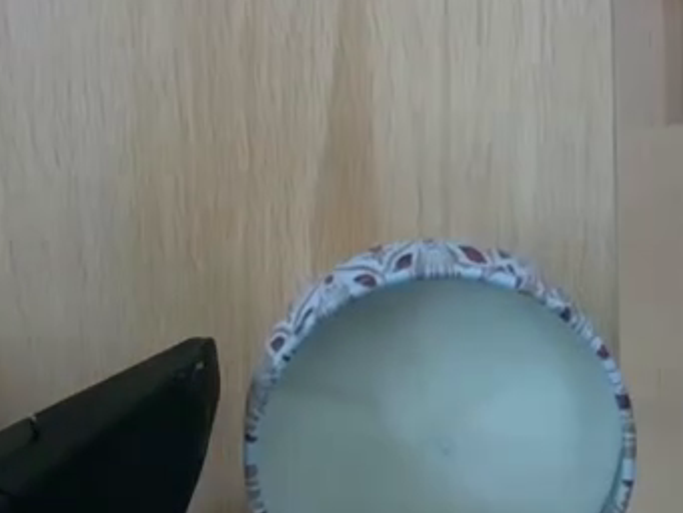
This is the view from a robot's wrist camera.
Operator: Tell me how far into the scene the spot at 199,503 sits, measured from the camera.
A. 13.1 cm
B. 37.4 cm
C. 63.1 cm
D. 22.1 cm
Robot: A
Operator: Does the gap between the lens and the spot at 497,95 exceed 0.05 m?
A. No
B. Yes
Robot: B
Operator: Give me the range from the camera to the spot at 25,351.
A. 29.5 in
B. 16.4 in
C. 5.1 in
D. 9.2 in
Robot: C
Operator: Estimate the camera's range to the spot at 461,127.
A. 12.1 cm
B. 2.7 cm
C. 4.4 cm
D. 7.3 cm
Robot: A
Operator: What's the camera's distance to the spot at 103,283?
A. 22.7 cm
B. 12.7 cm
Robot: B
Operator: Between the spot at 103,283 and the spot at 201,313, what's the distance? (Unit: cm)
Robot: 1.9 cm
